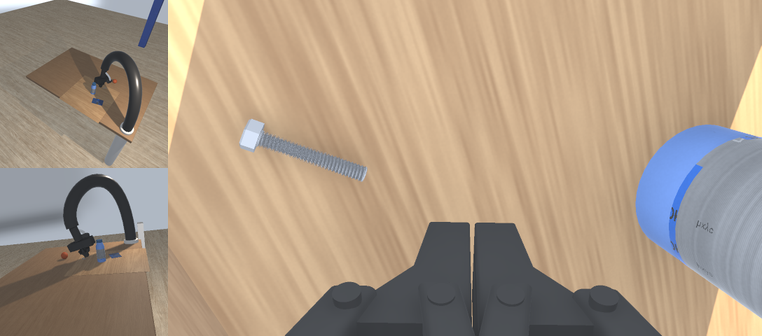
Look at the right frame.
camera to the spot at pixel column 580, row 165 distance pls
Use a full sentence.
The scene depth at the spot at pixel column 580, row 165 is 12.5 cm.

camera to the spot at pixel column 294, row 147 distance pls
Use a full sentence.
The scene depth at the spot at pixel column 294, row 147 is 9.8 cm.

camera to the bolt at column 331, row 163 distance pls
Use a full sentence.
The scene depth at the bolt at column 331, row 163 is 10.1 cm.

